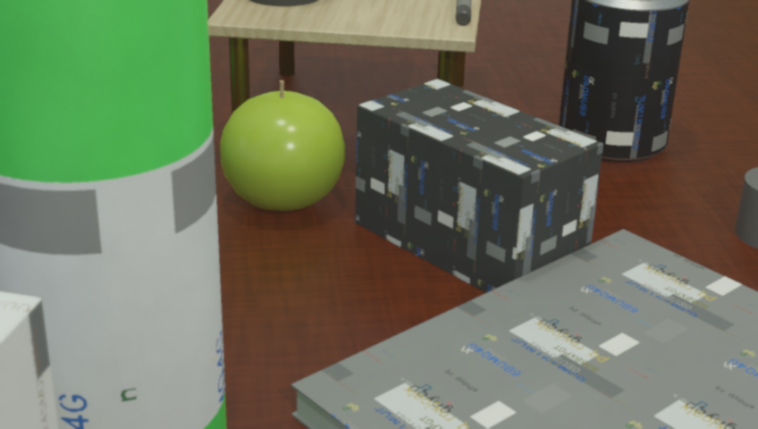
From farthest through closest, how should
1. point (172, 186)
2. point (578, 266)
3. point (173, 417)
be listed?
point (578, 266), point (173, 417), point (172, 186)

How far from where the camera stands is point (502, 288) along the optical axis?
1.930 feet

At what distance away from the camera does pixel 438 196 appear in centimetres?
62.0

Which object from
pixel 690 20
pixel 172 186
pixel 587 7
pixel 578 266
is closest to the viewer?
pixel 172 186

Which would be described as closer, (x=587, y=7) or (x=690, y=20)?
(x=587, y=7)

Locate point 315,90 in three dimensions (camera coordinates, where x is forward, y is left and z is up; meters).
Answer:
(0.868, 0.047, 0.093)

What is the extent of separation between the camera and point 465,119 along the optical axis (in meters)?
0.632

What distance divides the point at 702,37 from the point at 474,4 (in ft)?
1.100

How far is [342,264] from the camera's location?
2.096 ft

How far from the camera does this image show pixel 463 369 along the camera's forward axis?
524 mm

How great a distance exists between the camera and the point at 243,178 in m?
0.663

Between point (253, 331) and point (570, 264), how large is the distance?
6.69 inches

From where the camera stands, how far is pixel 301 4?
0.736 metres

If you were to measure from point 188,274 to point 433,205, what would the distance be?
23.7 centimetres

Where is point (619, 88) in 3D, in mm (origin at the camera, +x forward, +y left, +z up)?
(739, -153, 81)

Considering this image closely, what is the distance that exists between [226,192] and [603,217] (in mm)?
230

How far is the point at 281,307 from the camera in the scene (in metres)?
0.599

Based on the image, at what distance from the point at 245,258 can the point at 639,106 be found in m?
0.278

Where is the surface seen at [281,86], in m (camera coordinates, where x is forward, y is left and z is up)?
(0.668, 0.056, 0.074)

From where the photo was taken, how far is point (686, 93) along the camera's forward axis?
882mm

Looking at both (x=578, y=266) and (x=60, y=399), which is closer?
(x=60, y=399)

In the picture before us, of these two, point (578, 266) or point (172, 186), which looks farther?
point (578, 266)

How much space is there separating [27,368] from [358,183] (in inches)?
15.43
